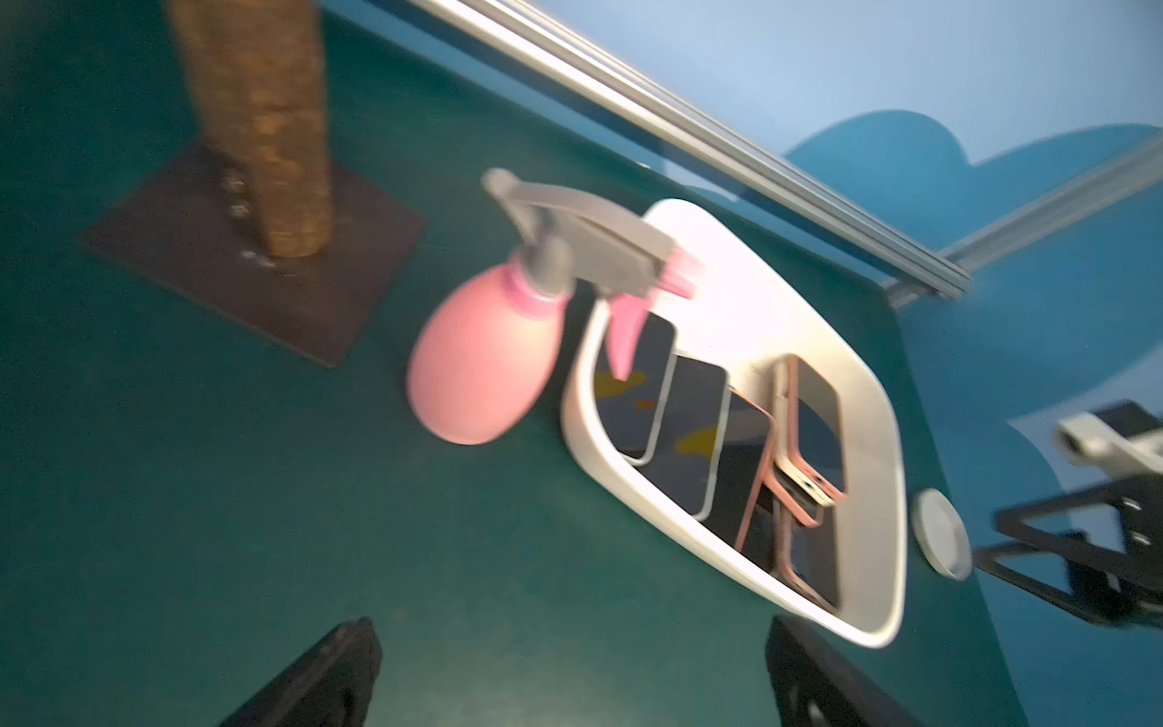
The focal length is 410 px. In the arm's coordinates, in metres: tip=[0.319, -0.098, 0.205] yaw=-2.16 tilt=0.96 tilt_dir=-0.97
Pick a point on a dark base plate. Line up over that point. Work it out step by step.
Dark base plate: pixel (189, 252)
Where the gripper would land: (430, 586)
Error right in the picture ≈ -0.164 m
Error up in the picture ≈ 0.175 m
Picture right, in the arm's axes = (cos(yaw), sin(yaw)) = (cos(-2.16), sin(-2.16)) = (-0.556, -0.831)
Picture up, in the arm's axes = (-sin(yaw), cos(yaw)) = (0.831, -0.556)
Move = error right * picture right + error up * picture up = -0.164 * (-0.556, -0.831) + 0.175 * (0.831, -0.556) = (0.237, 0.039) m
Goal = tip + move = (0.319, -0.098) + (0.237, 0.039) = (0.556, -0.059) m
Length of the move = sqrt(0.237^2 + 0.039^2) = 0.240 m
Lined up before the move (within 0.02 m)? 0.240 >= 0.02, so no
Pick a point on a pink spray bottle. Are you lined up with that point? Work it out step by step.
Pink spray bottle: pixel (480, 371)
Where the gripper would land: (430, 586)
Error right in the picture ≈ -0.002 m
Error up in the picture ≈ 0.101 m
Picture right, in the arm's axes = (cos(yaw), sin(yaw)) = (cos(-2.16), sin(-2.16)) = (-0.556, -0.831)
Picture up, in the arm's axes = (-sin(yaw), cos(yaw)) = (0.831, -0.556)
Move = error right * picture right + error up * picture up = -0.002 * (-0.556, -0.831) + 0.101 * (0.831, -0.556) = (0.085, -0.054) m
Goal = tip + move = (0.319, -0.098) + (0.085, -0.054) = (0.404, -0.152) m
Length of the move = sqrt(0.085^2 + (-0.054)^2) = 0.101 m
Lined up (within 0.02 m)? 0.101 >= 0.02, so no
